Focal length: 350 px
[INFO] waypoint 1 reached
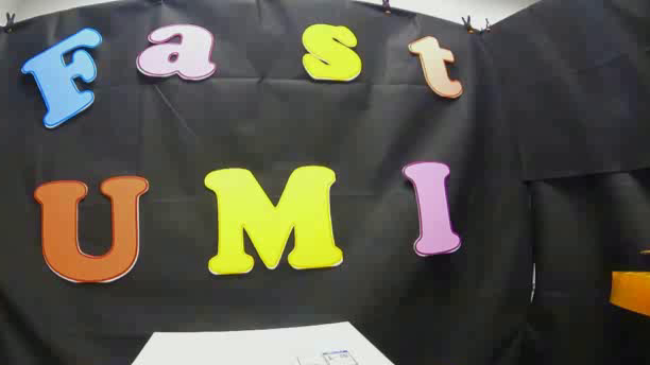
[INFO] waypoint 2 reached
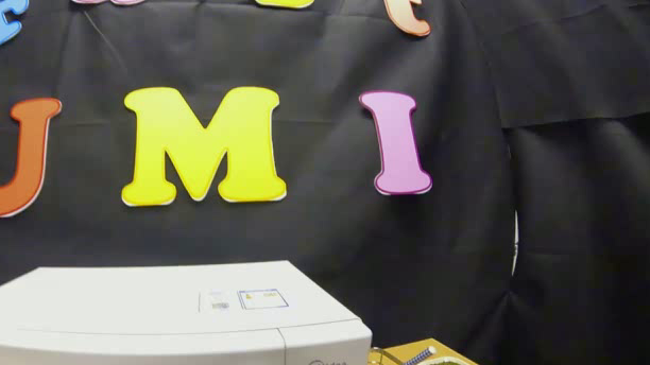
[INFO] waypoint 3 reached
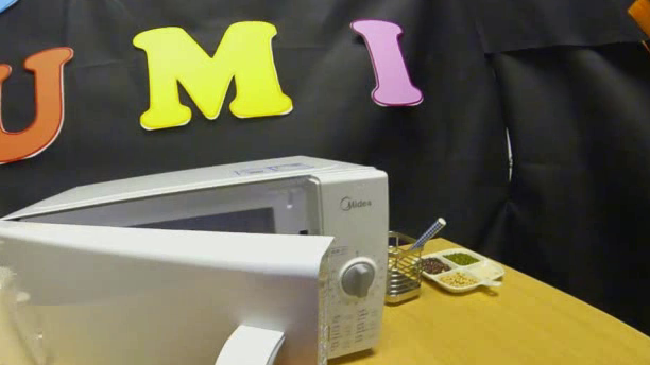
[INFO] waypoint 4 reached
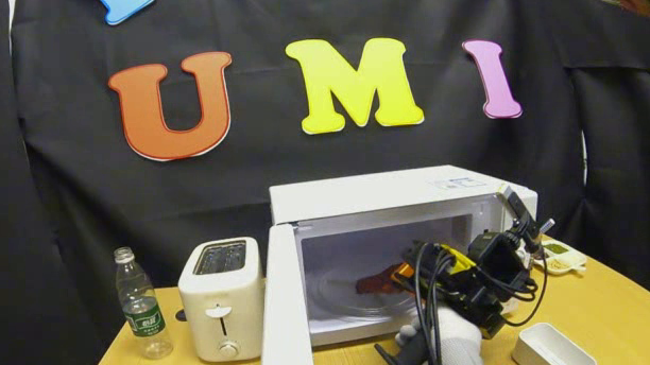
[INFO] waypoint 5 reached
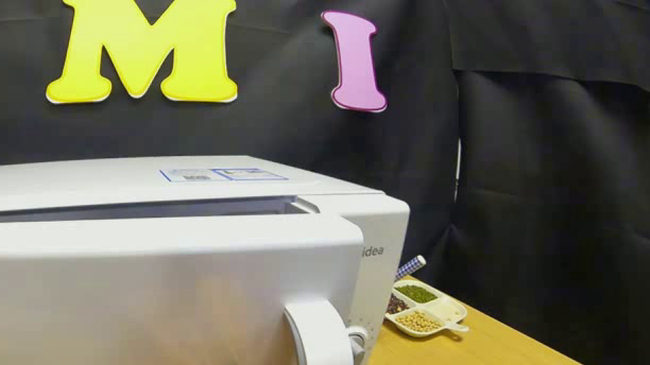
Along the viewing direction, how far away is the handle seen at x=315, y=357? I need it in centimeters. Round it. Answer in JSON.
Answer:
{"answer_cm": 12}
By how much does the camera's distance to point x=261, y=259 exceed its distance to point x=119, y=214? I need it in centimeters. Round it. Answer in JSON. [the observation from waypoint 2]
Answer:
{"answer_cm": 10}
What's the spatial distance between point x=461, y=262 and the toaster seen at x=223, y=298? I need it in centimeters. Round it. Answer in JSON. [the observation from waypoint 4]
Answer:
{"answer_cm": 29}
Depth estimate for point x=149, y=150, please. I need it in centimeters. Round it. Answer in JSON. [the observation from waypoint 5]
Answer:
{"answer_cm": 52}
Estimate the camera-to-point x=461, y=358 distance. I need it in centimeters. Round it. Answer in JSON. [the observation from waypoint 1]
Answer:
{"answer_cm": 86}
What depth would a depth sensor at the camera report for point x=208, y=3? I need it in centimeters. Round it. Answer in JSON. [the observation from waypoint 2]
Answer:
{"answer_cm": 69}
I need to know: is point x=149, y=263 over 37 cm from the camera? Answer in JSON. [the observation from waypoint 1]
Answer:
{"answer": true}
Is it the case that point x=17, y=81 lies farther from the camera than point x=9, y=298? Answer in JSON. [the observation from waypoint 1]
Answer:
{"answer": true}
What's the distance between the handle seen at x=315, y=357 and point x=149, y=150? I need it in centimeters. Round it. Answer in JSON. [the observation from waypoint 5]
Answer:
{"answer_cm": 52}
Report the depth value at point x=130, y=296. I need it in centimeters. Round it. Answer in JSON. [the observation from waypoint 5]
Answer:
{"answer_cm": 10}
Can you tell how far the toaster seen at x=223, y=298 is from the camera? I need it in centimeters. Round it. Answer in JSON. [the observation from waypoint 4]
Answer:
{"answer_cm": 39}
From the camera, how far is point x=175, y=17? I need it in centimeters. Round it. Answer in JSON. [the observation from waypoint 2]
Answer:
{"answer_cm": 66}
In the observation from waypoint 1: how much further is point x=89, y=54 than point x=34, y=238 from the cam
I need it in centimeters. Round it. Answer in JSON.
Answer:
{"answer_cm": 15}
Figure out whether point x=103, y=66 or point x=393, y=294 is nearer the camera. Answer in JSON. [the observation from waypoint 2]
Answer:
{"answer": "point x=103, y=66"}
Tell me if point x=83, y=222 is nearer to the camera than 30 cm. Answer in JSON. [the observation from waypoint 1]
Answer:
{"answer": false}
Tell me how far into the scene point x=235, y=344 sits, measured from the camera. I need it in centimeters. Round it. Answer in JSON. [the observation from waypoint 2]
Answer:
{"answer_cm": 20}
